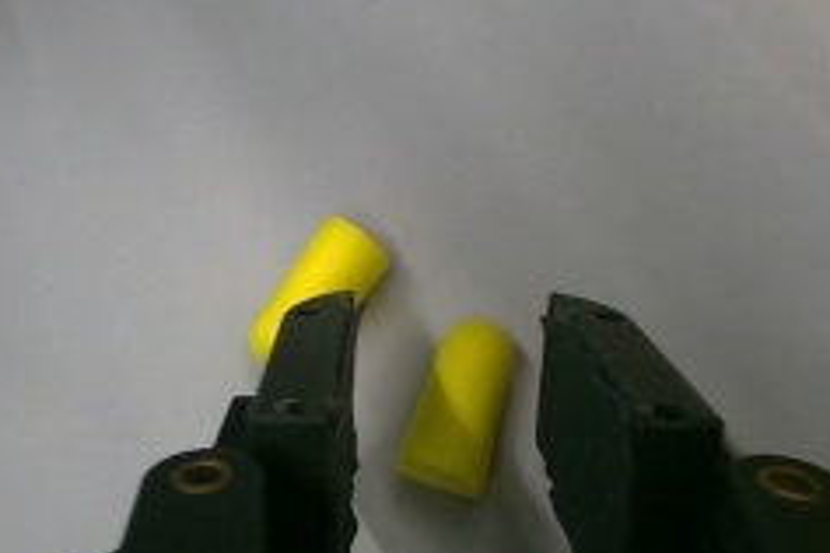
For the yellow earplug at pixel <443, 463>, the width is 11 mm.
End to end, the yellow earplug at pixel <443, 463> spans about 25 mm.
